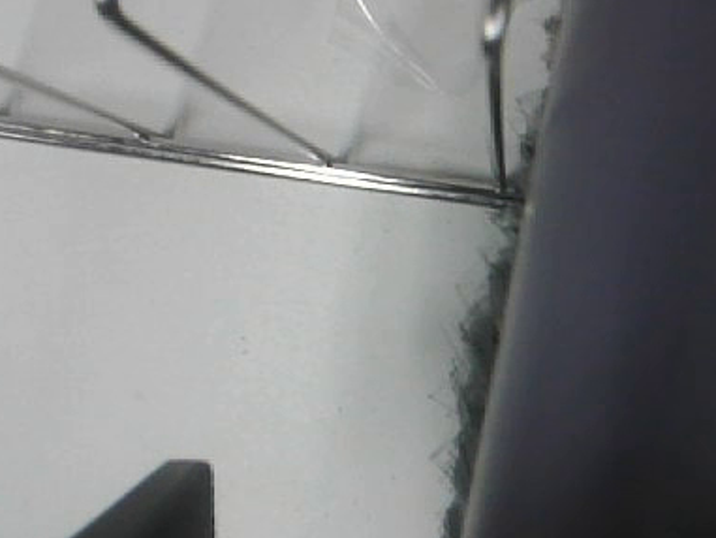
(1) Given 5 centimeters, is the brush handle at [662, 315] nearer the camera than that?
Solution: No
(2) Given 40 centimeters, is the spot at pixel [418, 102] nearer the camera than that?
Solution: Yes
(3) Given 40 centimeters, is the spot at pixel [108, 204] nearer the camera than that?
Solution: Yes
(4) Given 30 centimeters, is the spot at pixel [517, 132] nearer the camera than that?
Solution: Yes
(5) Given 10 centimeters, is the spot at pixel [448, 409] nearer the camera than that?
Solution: No
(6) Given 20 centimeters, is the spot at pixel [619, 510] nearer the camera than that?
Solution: Yes
